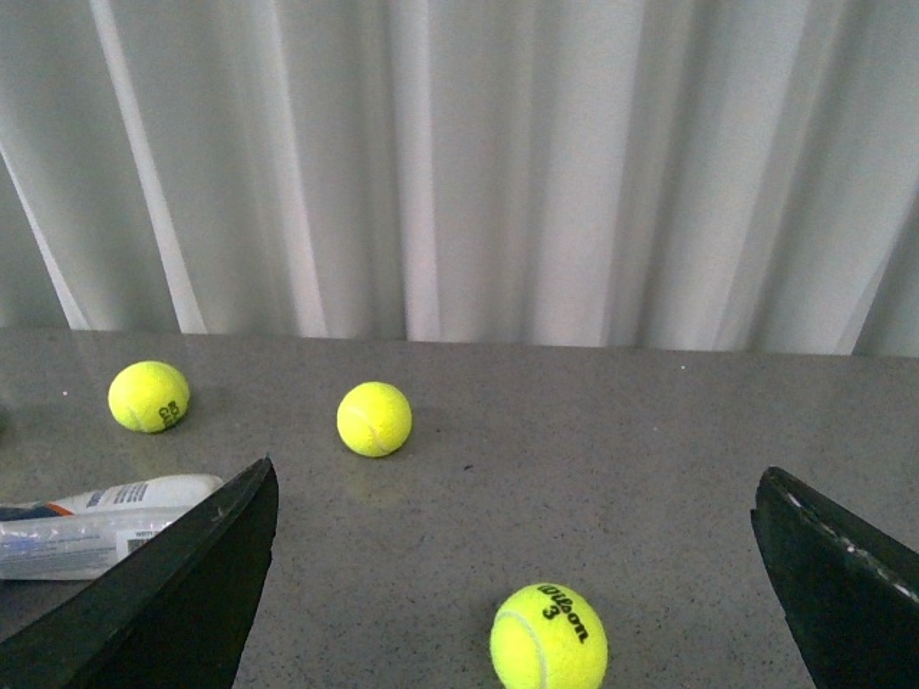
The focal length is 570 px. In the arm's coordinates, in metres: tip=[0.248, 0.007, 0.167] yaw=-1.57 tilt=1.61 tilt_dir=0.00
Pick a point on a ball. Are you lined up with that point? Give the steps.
Ball: at (547, 632)
Going straight down, the gripper lands: below the image
Offset right in the image ≈ 0.034 m
Offset up in the image ≈ 0.124 m
Image right, in the arm's axes = (cos(yaw), sin(yaw)) = (cos(-1.57), sin(-1.57)) = (0.001, -1.000)
Image up, in the arm's axes = (-sin(yaw), cos(yaw)) = (1.000, 0.001)
Move = offset right × image right + offset up × image up = 0.034 × (0.001, -1.000) + 0.124 × (1.000, 0.001) = (0.124, -0.034) m
Goal = tip + move = (0.248, 0.007) + (0.124, -0.034) = (0.372, -0.027) m
Length of the move = √(0.124² + (-0.034)²) = 0.129 m
Lined up (within 0.02 m)? 0.129 ≥ 0.02, so no
